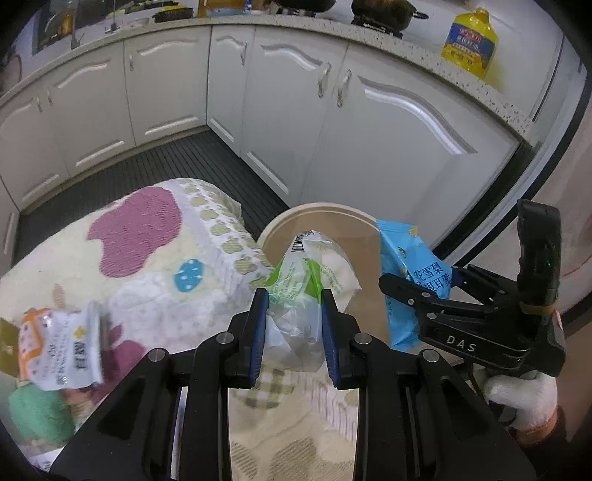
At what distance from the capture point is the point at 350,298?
0.14 metres

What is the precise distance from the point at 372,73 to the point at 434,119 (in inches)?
7.12

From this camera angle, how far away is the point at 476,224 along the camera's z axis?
0.37 m

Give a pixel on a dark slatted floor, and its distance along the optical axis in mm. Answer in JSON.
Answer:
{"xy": [184, 158], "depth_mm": 1076}

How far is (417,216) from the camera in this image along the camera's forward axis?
0.49 meters

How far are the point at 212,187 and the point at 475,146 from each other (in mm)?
474

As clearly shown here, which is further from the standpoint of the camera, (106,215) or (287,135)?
(287,135)

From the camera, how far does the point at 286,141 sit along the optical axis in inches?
29.54

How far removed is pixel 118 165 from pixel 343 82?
123.5 cm

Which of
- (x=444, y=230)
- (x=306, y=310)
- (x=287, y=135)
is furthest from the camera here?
(x=287, y=135)

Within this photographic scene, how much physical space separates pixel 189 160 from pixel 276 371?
1.19m

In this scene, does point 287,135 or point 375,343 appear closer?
point 375,343

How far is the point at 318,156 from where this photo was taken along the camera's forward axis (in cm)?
67.0

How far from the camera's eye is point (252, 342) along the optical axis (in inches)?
3.08

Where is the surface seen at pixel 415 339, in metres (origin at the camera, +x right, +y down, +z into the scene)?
(0.107, 0.085, 0.165)

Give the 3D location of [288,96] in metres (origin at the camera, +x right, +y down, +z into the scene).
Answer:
(-0.017, -0.474, 0.636)

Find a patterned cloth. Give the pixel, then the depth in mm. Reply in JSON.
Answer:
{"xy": [155, 259], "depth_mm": 200}

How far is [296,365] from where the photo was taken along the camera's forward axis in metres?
0.12

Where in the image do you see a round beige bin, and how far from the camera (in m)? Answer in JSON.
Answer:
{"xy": [322, 214], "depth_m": 0.393}

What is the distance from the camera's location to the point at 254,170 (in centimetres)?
100.3
